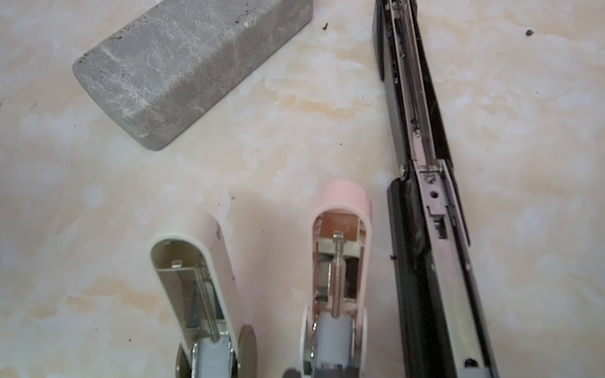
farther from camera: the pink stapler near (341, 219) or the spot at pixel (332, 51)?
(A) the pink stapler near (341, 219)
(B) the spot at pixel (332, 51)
B
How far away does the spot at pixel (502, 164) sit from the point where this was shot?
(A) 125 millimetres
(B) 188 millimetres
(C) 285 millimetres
B
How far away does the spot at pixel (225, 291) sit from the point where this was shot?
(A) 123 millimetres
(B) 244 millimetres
A
